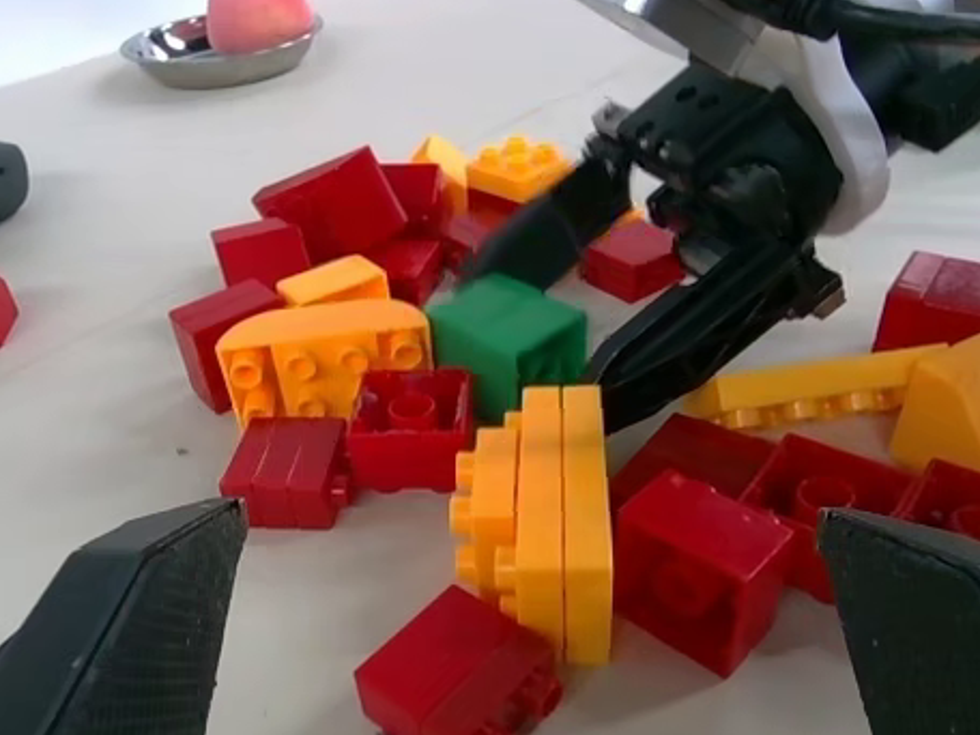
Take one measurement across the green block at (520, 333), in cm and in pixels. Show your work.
Actual size: about 3.7 cm
Edges: (460, 366), (569, 307)
Size in pixels = sqrt((569 - 460)^2 + (366 - 307)^2) = 124 px
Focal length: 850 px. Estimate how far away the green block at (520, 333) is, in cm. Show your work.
Depth = focal length * actual size / size in pixels = 850 * 3.7 / 124 = 25.4 cm
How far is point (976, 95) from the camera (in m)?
0.217
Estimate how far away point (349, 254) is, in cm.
33.4
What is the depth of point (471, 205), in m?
0.354
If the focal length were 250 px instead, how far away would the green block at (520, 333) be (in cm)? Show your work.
Depth = focal length * actual size / size in pixels = 250 * 3.7 / 124 = 7.5 cm
